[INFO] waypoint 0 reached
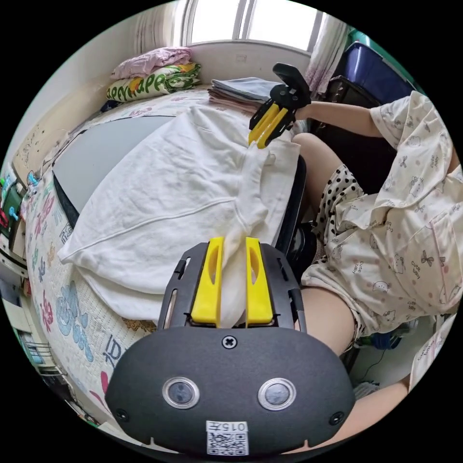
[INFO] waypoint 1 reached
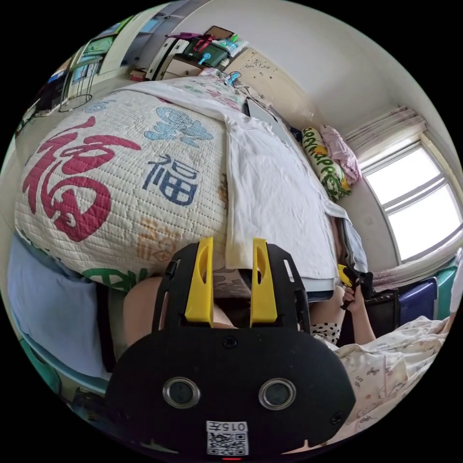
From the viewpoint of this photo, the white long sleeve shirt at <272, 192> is 49.3 centimetres away.
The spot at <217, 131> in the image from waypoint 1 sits 47.1 centimetres from the camera.
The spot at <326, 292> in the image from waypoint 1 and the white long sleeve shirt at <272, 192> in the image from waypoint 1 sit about 57.1 centimetres from each other.
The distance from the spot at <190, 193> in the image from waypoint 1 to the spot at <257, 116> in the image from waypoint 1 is 128.1 centimetres.
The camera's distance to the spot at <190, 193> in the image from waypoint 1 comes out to 28.0 centimetres.
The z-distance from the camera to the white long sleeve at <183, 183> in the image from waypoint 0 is 36.5 centimetres.
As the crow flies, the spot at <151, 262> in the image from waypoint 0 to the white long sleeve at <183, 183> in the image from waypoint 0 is 23.8 centimetres.
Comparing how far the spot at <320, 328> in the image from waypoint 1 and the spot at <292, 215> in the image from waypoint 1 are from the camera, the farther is the spot at <320, 328> in the image from waypoint 1.
